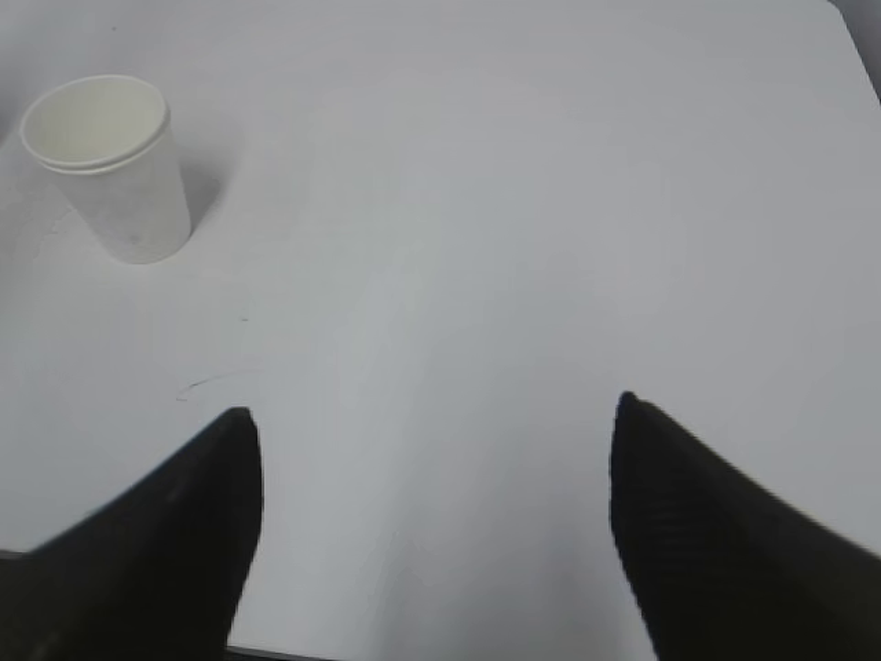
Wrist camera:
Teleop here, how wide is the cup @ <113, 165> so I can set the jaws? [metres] about 0.071 metres
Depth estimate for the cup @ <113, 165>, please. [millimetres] about 349 millimetres
